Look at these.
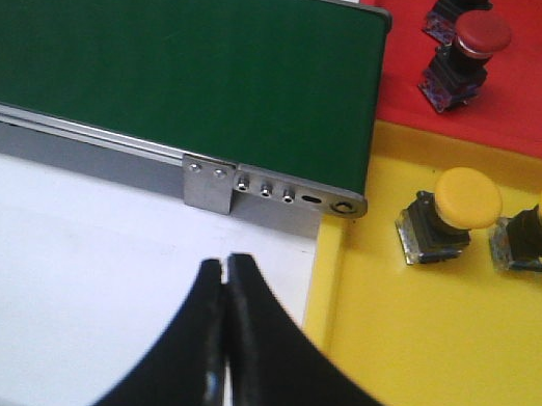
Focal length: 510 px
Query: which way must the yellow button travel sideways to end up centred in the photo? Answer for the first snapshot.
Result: Left
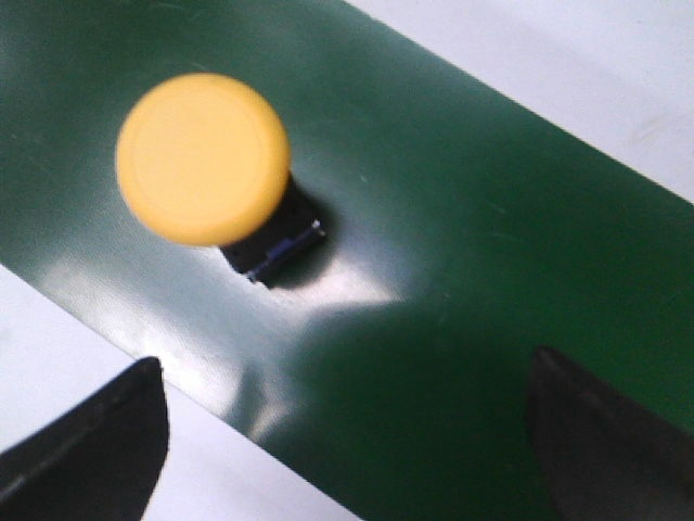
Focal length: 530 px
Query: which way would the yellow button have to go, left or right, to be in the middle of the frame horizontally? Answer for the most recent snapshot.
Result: Right
